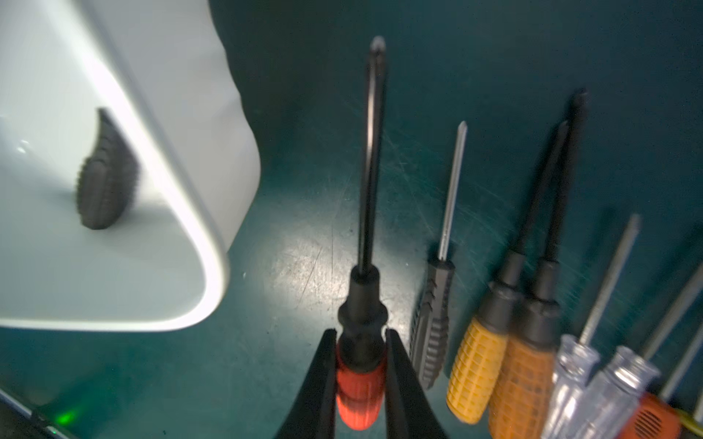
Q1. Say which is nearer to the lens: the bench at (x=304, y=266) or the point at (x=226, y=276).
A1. It looks like the point at (x=226, y=276) is nearer.

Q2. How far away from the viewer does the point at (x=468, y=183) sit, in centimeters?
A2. 13.7 centimeters, roughly.

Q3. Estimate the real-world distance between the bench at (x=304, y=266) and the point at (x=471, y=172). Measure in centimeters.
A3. Estimated: 11.6 centimeters.

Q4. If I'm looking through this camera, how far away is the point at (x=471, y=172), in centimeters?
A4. About 13.6 centimeters.

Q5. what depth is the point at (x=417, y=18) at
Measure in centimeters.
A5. It's roughly 12.8 centimeters from the lens.

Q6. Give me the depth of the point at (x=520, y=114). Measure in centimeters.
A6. Its depth is about 12.6 centimeters.

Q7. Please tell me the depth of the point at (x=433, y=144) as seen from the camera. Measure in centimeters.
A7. 13.7 centimeters, roughly.

